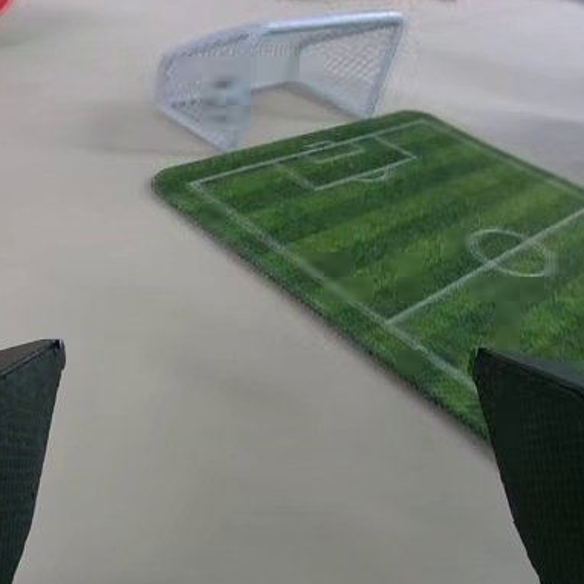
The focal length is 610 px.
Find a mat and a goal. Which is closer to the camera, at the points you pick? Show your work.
Mat: at (471, 251), depth ≈ 23.4 cm
Goal: at (280, 66), depth ≈ 36.2 cm
Comparison: 23.4 < 36.2
Closer to the camera: mat
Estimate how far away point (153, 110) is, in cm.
30.4
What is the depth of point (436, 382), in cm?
17.2
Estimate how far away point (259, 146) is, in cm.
28.5
